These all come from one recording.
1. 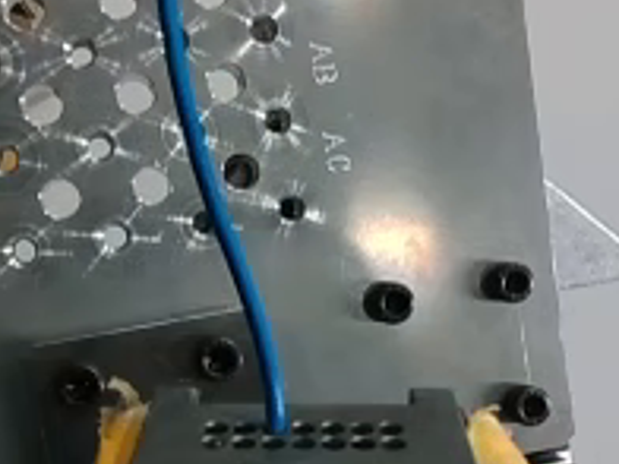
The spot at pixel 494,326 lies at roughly 22.8 centimetres from the camera.
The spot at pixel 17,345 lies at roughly 20.5 centimetres from the camera.
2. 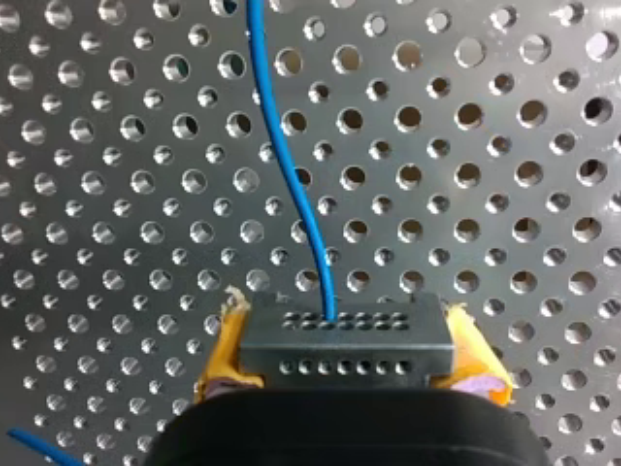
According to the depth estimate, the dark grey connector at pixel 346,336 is 11.1 centimetres from the camera.
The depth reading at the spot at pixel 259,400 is 8.2 centimetres.
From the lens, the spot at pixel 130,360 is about 25.5 centimetres away.
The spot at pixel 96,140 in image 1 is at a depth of 20.9 centimetres.
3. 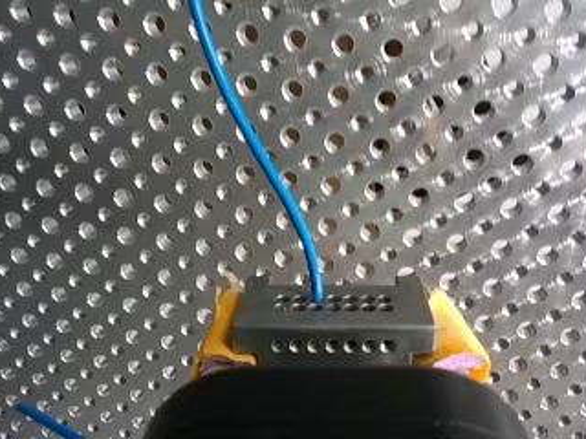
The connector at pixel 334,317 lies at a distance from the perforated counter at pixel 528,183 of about 15.7 centimetres.
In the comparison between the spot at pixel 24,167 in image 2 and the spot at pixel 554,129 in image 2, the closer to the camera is the spot at pixel 554,129 in image 2.
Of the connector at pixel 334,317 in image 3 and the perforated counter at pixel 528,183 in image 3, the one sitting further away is the perforated counter.
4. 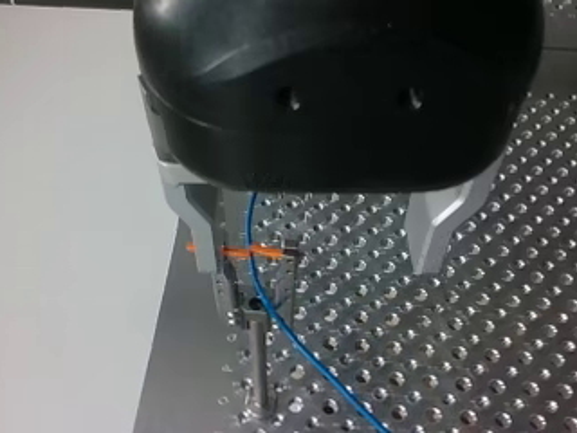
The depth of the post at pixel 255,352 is 25.6 centimetres.
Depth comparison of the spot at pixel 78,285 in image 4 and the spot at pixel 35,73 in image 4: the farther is the spot at pixel 35,73 in image 4.
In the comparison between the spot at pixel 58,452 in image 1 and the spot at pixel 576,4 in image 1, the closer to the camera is the spot at pixel 58,452 in image 1.
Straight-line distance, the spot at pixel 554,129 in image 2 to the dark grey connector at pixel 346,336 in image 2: 12.1 centimetres.
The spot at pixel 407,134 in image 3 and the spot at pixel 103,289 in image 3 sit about 17.7 centimetres from each other.
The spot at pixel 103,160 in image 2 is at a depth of 22.4 centimetres.
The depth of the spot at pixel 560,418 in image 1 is 23.0 centimetres.
